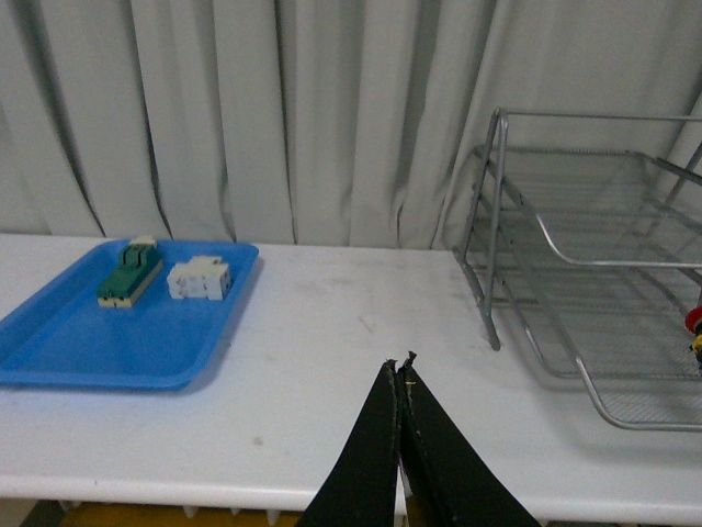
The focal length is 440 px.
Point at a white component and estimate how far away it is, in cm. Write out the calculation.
Pixel: (200, 278)
Opposite edges: (168, 276), (230, 278)
Apparent span = sqrt((230 - 168)**2 + (278 - 276)**2) = 62 px
True span ~ 8.4 cm
Distance = focal length * true span / apparent span = 440 * 8.4 / 62 = 59.6 cm
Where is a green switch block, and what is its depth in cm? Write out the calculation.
Pixel: (129, 273)
Opposite edges: (116, 265), (146, 287)
Apparent span = sqrt((146 - 116)**2 + (287 - 265)**2) = 37 px
True span ~ 5.5 cm
Distance = focal length * true span / apparent span = 440 * 5.5 / 37 = 65.4 cm
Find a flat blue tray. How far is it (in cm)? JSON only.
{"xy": [66, 352], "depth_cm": 51.1}
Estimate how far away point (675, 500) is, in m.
0.364
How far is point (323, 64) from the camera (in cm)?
60.8
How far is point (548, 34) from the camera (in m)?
0.568
